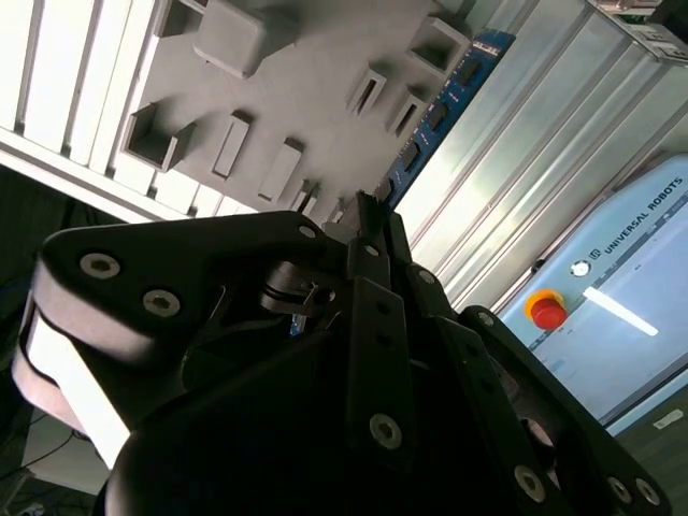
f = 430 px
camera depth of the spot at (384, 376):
7.9 cm.
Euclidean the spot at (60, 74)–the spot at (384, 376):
38.8 cm.
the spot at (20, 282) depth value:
140.6 cm.
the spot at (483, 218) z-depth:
39.4 cm.
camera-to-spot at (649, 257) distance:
37.8 cm.
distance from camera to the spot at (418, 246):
41.0 cm.
